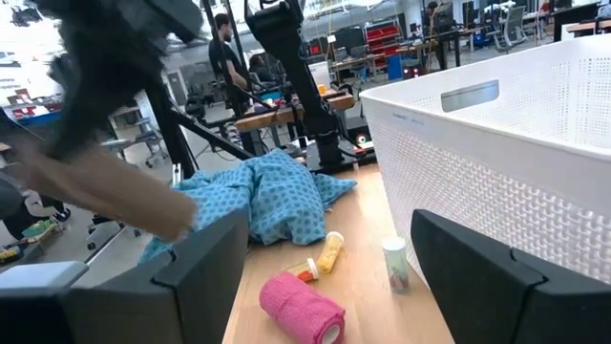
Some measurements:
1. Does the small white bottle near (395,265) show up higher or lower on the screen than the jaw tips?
In the shot, the small white bottle near (395,265) appears lower than the jaw tips.
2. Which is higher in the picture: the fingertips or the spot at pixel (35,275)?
In the picture, the fingertips appear higher than the spot at pixel (35,275).
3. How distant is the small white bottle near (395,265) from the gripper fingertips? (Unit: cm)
The gap is 26.0 cm.
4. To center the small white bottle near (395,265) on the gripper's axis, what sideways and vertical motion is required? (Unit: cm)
Move 8.8 cm right and 16.0 cm down.
